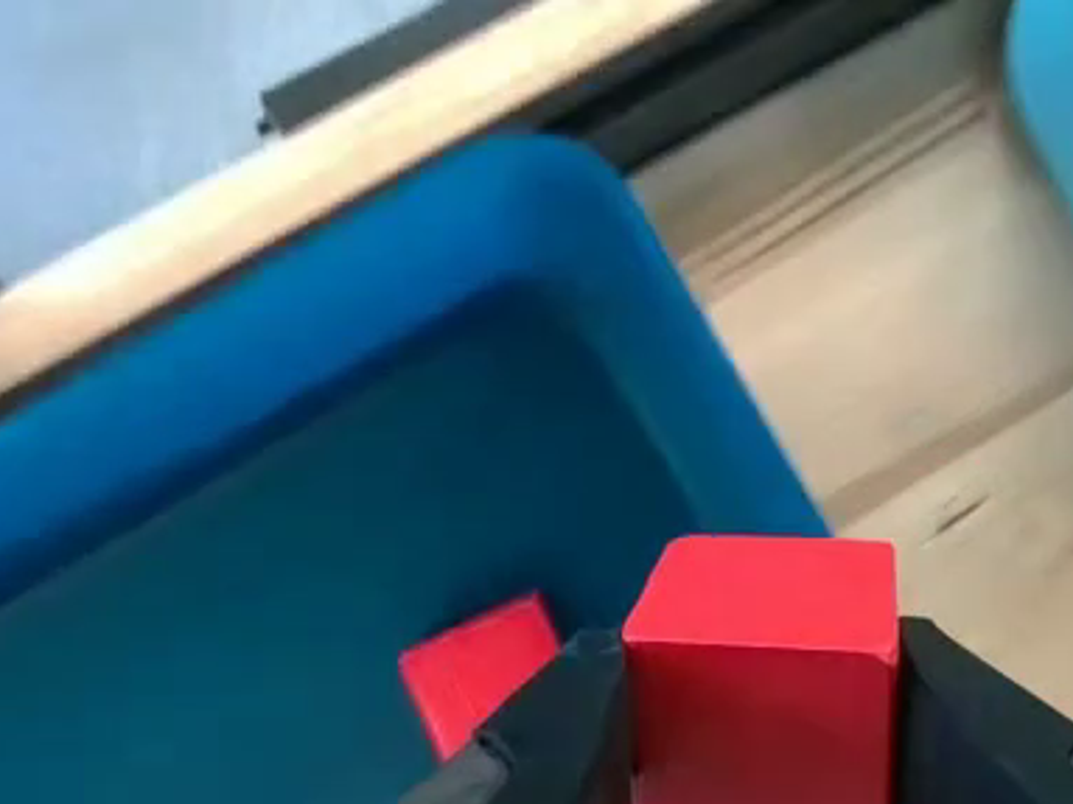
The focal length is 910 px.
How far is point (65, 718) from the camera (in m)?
0.20
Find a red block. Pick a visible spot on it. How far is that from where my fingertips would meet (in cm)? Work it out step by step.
Where the fingertips would meet: at (756, 671), depth ≈ 11.0 cm
Red block: at (763, 620), depth ≈ 9.4 cm
Ahead = object depth - fingertip depth = 9.4 - 11.0 = -1.6 cm
Right of the fingertips ≈ -0.1 cm
Down from the fingertips ≈ -0.8 cm
Total distance = √(ahead² + right² + down²) = √((-1.6)² + (-0.1)² + (-0.8)²) = 1.8 cm
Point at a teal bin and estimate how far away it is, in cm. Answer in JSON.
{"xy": [427, 424], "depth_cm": 20.3}
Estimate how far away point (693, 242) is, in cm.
20.9
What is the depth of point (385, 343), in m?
0.19
